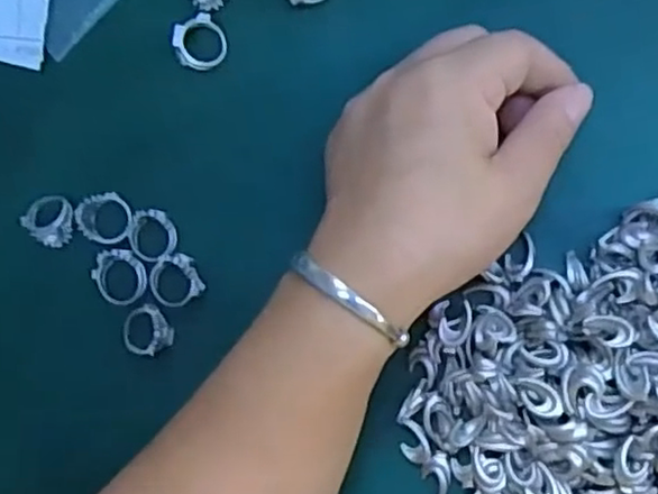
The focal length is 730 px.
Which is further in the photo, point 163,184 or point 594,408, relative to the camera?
point 163,184

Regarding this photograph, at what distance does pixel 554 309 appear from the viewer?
279mm

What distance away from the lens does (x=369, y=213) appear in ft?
0.808

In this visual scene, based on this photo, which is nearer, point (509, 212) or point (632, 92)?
point (509, 212)

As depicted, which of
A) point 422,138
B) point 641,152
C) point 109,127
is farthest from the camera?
point 109,127

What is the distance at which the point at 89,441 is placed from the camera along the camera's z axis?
35.0cm

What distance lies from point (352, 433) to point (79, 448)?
0.150 metres

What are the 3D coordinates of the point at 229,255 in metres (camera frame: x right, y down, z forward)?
(-0.042, 0.005, 0.323)

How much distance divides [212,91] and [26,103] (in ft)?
0.287

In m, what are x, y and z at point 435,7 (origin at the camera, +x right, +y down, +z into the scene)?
(0.046, -0.099, 0.323)

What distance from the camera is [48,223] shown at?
331 mm

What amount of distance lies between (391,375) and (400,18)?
15.0cm

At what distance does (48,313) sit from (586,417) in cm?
23.7

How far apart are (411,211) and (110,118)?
0.164 meters

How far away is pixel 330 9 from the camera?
32.3cm

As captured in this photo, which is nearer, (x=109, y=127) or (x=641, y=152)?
(x=641, y=152)

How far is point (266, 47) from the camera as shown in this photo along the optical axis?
32.7 cm

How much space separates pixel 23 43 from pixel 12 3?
0.054ft

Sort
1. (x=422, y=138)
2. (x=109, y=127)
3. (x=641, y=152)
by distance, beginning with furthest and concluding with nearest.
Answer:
(x=109, y=127) → (x=641, y=152) → (x=422, y=138)

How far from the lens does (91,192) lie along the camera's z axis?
33.8 centimetres

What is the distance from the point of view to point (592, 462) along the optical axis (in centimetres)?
25.9

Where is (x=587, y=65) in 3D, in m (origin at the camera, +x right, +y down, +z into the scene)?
(0.109, -0.075, 0.313)

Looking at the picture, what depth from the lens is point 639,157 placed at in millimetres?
301
